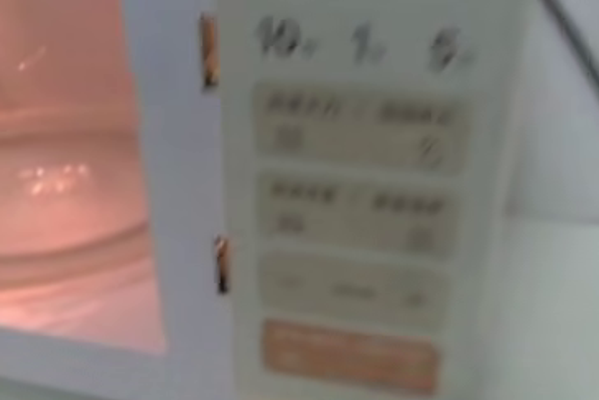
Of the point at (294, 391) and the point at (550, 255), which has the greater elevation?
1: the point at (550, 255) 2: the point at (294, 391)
2

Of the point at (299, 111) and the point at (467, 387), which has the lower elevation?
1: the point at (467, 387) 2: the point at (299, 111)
1

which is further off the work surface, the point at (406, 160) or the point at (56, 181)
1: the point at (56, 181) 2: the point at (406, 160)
2

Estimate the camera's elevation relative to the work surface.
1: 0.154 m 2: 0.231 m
2

